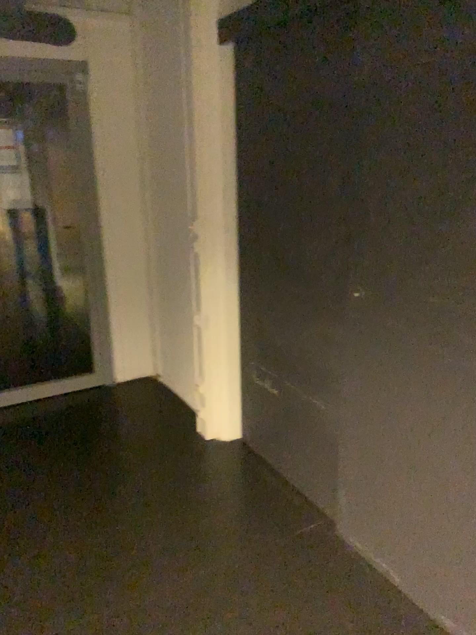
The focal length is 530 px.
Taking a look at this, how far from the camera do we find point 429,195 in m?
1.53

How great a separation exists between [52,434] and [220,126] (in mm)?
1955

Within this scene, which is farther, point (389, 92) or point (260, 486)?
point (260, 486)

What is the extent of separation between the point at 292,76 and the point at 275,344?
1149mm

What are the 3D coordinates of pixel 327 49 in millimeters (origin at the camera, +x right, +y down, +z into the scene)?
(314, -909, 1849)

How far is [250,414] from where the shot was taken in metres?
2.84

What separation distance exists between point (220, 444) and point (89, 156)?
1.94 meters

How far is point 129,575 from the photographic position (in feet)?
6.58

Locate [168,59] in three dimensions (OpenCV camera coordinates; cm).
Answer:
(-37, -135, 285)

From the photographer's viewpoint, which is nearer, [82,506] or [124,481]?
[82,506]

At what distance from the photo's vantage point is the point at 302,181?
2.10 metres

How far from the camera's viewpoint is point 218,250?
8.74 feet

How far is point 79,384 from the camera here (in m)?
3.69

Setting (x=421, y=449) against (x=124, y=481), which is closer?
(x=421, y=449)

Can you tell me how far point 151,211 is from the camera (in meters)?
3.41

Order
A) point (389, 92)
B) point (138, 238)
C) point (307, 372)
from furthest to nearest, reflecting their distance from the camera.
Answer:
1. point (138, 238)
2. point (307, 372)
3. point (389, 92)

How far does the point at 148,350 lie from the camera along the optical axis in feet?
12.5

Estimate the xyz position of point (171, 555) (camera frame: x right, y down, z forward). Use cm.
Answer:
(-26, 97, 210)

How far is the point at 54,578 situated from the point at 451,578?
4.64ft

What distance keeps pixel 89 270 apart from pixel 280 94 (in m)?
1.92

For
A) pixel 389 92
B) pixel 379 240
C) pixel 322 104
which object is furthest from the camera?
pixel 322 104

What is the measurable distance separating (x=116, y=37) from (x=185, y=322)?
5.86ft

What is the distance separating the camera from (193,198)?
2682mm
